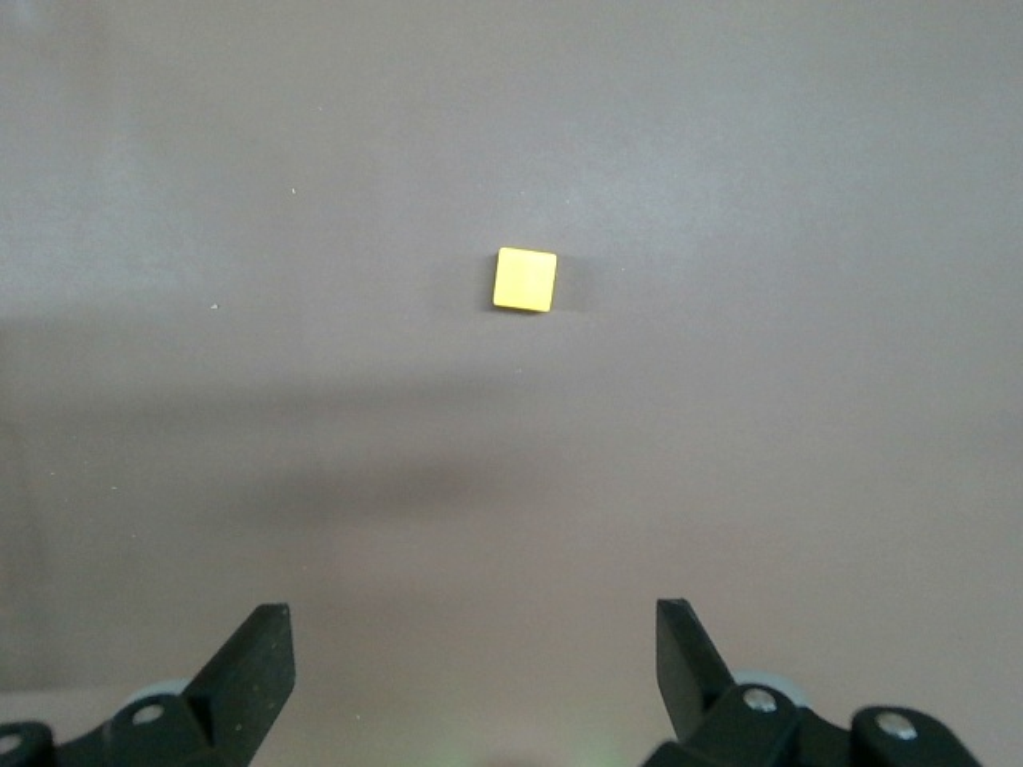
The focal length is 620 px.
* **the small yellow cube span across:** 5.0 centimeters
